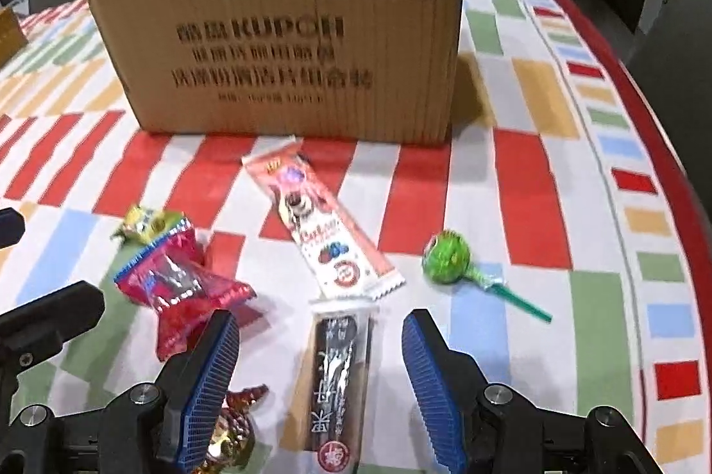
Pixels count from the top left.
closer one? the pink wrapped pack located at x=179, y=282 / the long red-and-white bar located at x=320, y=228 The pink wrapped pack is nearer.
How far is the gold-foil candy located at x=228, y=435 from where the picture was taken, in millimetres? About 147 mm from the camera.
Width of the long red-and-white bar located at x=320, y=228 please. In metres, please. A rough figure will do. Around 0.03 m across.
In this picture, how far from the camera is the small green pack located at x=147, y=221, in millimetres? Looks like 227 mm.
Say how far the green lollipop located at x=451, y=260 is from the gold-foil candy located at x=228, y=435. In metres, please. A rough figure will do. About 0.13 m apart.
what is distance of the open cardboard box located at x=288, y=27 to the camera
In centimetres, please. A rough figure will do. 20 cm or so.
